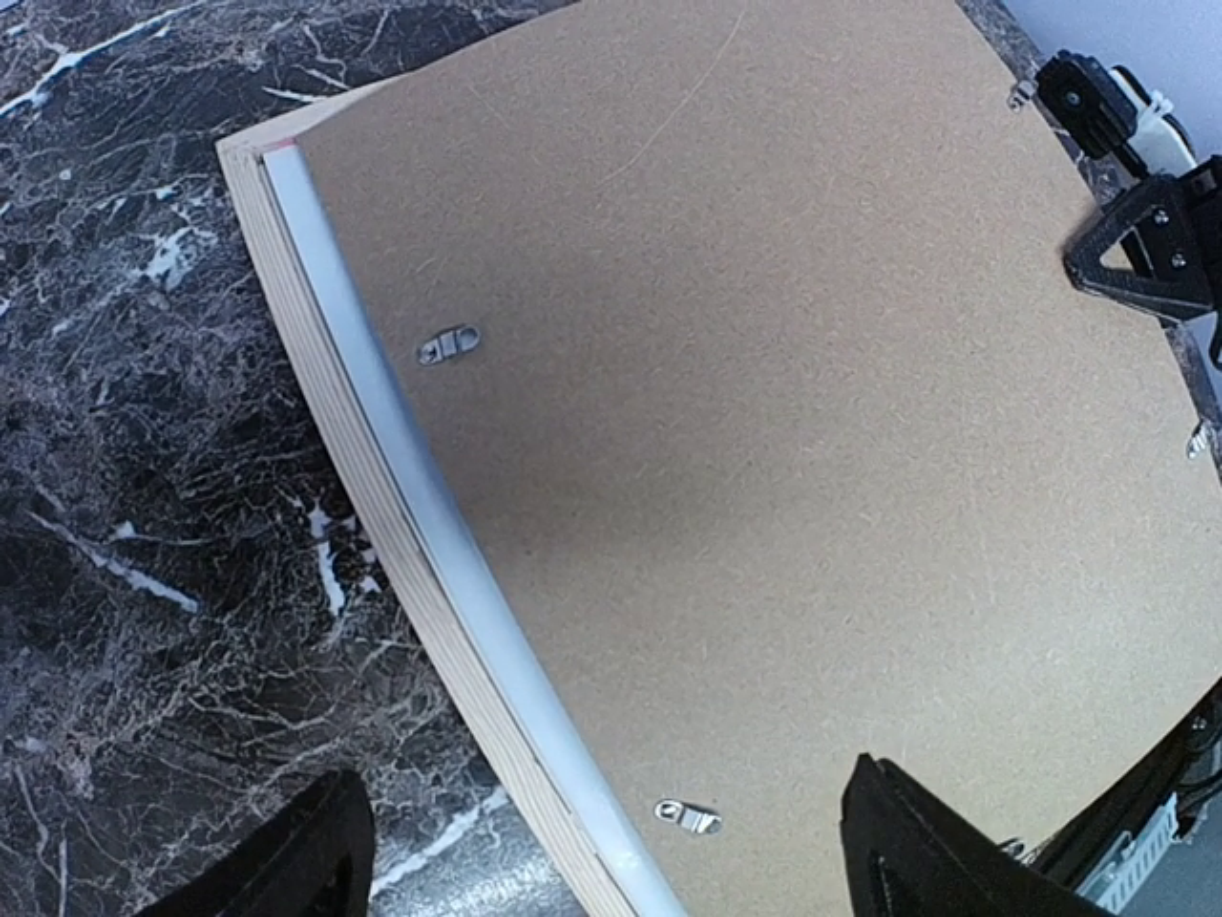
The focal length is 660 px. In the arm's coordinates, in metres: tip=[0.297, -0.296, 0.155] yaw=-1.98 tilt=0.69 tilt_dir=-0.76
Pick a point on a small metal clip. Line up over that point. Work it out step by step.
Small metal clip: at (697, 820)
Where the gripper would land: (506, 698)
Offset right in the picture ≈ 0.065 m
Offset up in the picture ≈ -0.048 m
Picture right, in the arm's axes = (cos(yaw), sin(yaw)) = (cos(-1.98), sin(-1.98)) = (-0.398, -0.917)
Picture up, in the arm's axes = (-sin(yaw), cos(yaw)) = (0.917, -0.398)
Move = offset right × picture right + offset up × picture up = 0.065 × (-0.398, -0.917) + (-0.048) × (0.917, -0.398) = (-0.070, -0.041) m
Target = tip + move = (0.297, -0.296) + (-0.070, -0.041) = (0.227, -0.337) m
Length of the move = √((-0.070)² + (-0.041)²) = 0.081 m
Already lined up (within 0.02 m)? 0.081 ≥ 0.02, so no
